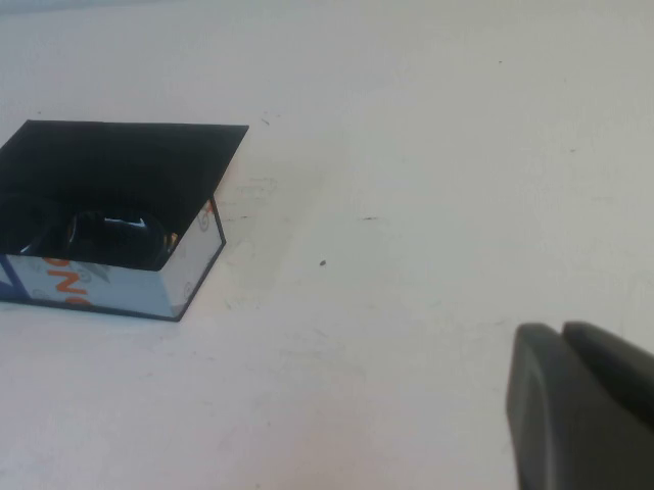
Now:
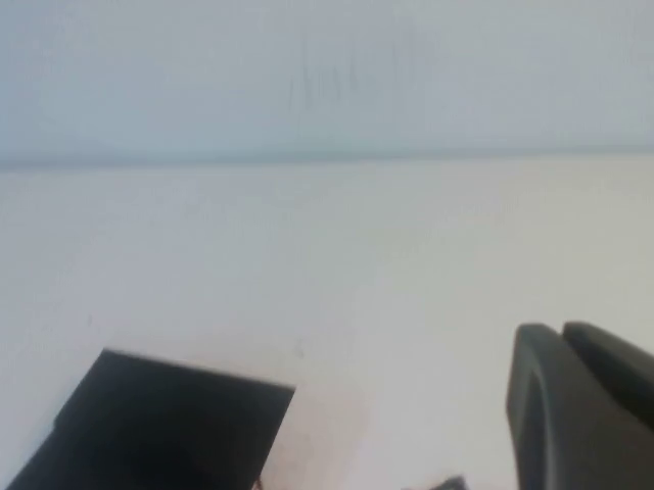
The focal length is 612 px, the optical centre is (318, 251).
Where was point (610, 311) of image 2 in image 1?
[609, 72]
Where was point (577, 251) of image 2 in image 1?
[575, 30]
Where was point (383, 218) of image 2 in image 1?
[365, 18]
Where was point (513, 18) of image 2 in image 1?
out of view
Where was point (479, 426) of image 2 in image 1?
[464, 165]
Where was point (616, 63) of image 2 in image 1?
out of view
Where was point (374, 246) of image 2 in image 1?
[355, 39]
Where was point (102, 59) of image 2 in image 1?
out of view
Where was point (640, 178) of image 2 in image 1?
out of view
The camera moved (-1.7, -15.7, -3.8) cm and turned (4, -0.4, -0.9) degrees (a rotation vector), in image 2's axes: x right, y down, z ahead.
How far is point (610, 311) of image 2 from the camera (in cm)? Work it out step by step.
In image 1: (609, 72)
Lens distortion: small
Corrected for the turn = (609, 72) rotated by (-4, 0.4, 0.9) degrees = (612, 122)
Parallax in y = 122 - 311 = -189 px
Pixels from centre = 122 - 251 = -129 px
Depth = (focal length * move down - pixels from centre * move ahead) / parallax = (612 * (-15.7) - (-129) * (-3.8)) / (-189) = (-9608.4 - 490.2) / (-189) = -10098.6 / (-189) = 53.4 cm
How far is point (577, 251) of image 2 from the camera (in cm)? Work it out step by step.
In image 1: (575, 30)
Lens distortion: small
Corrected for the turn = (575, 30) rotated by (-4, 0.4, 0.9) degrees = (577, 81)
Parallax in y = 81 - 251 = -170 px
Pixels from centre = 81 - 251 = -170 px
Depth = (focal length * move down - pixels from centre * move ahead) / parallax = (612 * (-15.7) - (-170) * (-3.8)) / (-170) = (-9608.4 - 646) / (-170) = -10254.4 / (-170) = 60.3 cm
